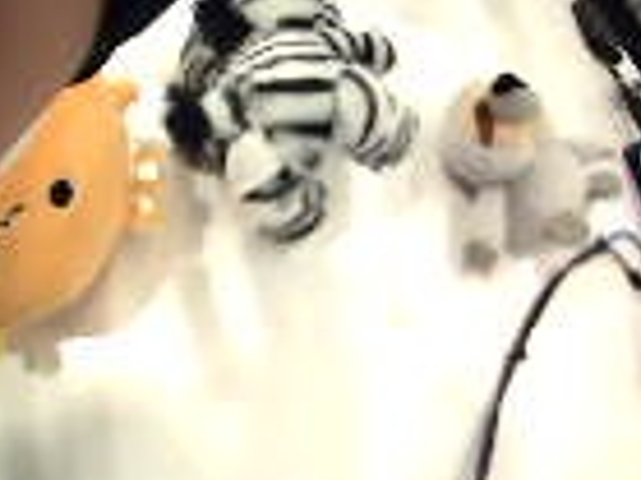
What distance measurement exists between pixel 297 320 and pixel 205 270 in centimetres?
6.2

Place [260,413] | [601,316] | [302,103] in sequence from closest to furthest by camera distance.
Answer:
1. [302,103]
2. [260,413]
3. [601,316]

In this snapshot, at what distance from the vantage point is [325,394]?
8.05 inches

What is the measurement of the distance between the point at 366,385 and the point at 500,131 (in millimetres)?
187

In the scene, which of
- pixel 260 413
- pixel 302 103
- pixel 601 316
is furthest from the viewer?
pixel 601 316

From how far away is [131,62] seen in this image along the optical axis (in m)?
0.25

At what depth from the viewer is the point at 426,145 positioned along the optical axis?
281 millimetres

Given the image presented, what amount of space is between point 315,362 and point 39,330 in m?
0.17

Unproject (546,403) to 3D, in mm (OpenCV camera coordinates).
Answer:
(168, 120, 229)

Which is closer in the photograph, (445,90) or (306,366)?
(306,366)

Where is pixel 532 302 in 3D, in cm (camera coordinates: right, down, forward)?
(16.0, 4.4, 25.3)

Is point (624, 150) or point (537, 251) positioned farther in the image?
point (624, 150)

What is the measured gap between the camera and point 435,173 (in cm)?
27.3

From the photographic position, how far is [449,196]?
0.878ft

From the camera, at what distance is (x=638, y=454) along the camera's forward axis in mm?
227

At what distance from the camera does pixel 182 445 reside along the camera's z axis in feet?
0.59

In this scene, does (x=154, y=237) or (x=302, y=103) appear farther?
(x=154, y=237)

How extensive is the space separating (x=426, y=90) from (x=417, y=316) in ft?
0.64

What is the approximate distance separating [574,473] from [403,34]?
1.366 ft

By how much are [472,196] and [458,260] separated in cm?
5.5

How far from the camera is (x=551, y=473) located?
209 millimetres

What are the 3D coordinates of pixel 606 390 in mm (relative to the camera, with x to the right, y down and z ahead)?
(247, 124, 245)

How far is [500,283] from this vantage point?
253 millimetres
